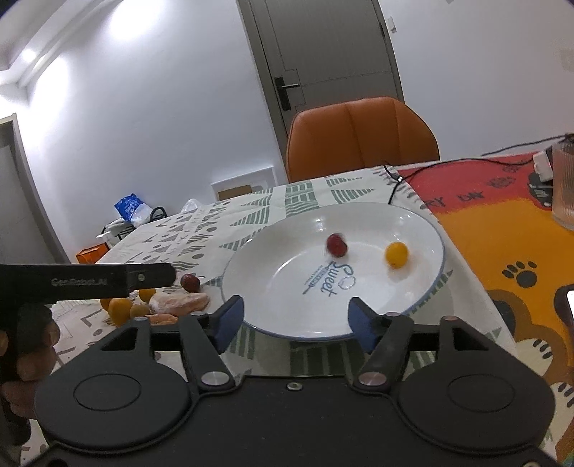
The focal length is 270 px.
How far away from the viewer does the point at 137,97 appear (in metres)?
1.514

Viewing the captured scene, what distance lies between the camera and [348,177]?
1.768ft

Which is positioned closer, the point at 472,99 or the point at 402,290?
the point at 402,290

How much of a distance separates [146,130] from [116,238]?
935 millimetres

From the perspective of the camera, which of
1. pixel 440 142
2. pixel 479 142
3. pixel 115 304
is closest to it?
pixel 115 304

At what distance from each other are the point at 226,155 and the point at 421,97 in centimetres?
129.0

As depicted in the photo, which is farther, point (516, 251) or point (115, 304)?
point (115, 304)

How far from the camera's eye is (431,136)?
2.284ft

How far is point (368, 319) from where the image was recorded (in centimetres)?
9.7

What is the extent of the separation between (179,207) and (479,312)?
2031 mm

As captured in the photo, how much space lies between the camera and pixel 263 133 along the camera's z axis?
164.4 cm

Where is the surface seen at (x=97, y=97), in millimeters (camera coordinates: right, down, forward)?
(-1582, -1114, 1486)

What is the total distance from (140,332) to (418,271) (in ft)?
0.661

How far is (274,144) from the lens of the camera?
1.676 m

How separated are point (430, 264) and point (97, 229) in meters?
2.680

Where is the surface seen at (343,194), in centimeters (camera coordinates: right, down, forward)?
(8.2, -7.2, 44.8)

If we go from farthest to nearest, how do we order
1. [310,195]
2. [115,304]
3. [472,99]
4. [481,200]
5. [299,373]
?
1. [472,99]
2. [310,195]
3. [481,200]
4. [115,304]
5. [299,373]

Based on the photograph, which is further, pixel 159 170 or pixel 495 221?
pixel 159 170

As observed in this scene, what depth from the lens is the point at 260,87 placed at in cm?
150.7

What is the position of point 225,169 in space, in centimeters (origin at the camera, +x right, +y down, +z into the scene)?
(-47.5, -46.6, 176.2)

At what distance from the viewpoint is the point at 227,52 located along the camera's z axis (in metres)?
1.392

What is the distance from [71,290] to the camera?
0.112 metres

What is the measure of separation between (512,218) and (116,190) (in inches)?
94.84
